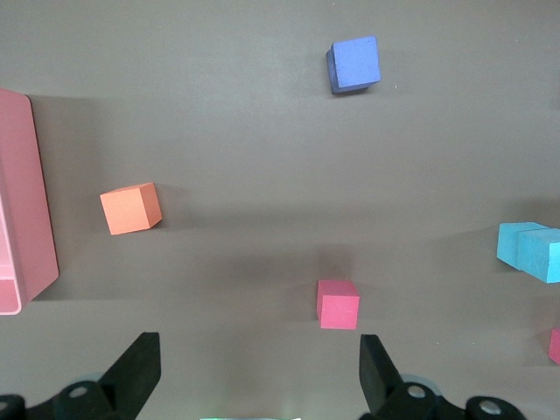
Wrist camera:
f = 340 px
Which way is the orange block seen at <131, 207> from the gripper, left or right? Left
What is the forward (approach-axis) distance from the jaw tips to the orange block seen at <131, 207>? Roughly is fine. 33 cm
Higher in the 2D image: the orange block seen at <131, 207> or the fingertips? The orange block seen at <131, 207>
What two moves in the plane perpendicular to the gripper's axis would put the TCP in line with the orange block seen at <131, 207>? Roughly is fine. 21 cm to the left; 4 cm up
